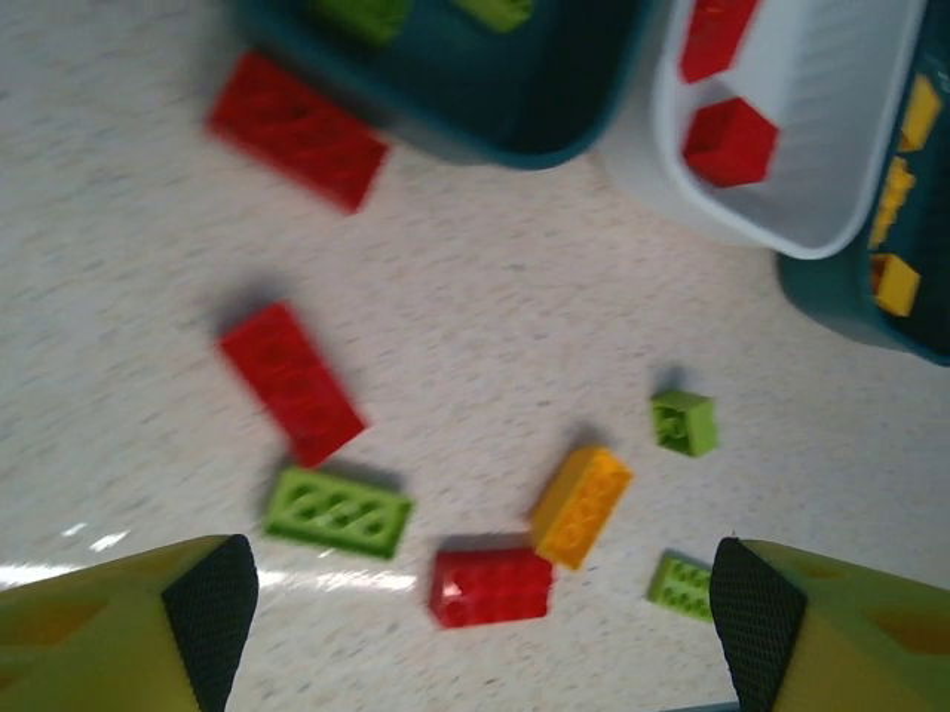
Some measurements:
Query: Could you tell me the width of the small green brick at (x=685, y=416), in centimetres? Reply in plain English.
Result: The small green brick at (x=685, y=416) measures 3.5 centimetres across.
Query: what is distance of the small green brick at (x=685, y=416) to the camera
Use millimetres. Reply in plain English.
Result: The estimated depth of the small green brick at (x=685, y=416) from the camera is 333 millimetres.
